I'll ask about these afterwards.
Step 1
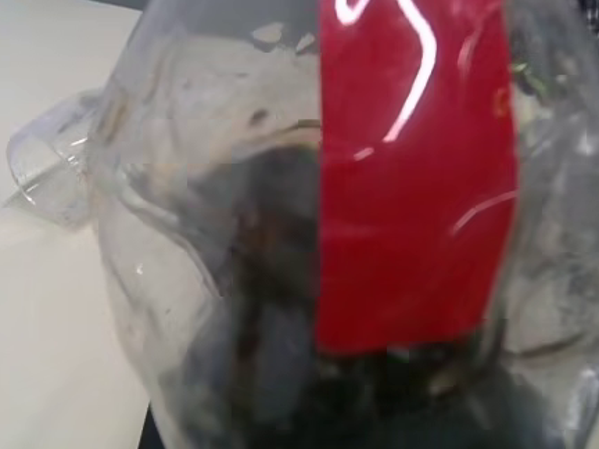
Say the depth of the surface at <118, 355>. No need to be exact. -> 260 millimetres.
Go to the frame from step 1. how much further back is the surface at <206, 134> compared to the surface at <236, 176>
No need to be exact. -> 23 millimetres.
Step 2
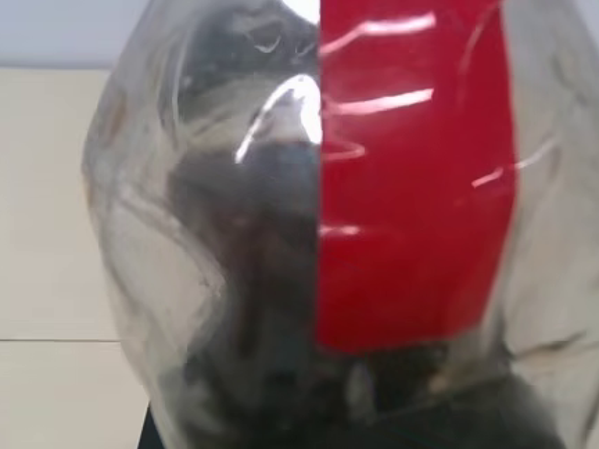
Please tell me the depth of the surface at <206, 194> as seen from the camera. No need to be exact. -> 165 millimetres.
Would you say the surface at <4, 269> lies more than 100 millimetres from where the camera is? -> Yes.
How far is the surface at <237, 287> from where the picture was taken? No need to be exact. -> 143 millimetres.
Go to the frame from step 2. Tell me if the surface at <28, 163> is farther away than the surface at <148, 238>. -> Yes.
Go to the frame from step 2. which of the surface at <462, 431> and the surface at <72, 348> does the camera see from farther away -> The surface at <72, 348>.
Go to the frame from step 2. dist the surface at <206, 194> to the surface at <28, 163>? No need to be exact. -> 260 millimetres.
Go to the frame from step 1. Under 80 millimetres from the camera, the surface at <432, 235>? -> No.
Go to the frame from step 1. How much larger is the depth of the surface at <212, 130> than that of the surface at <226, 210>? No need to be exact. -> 31 millimetres.
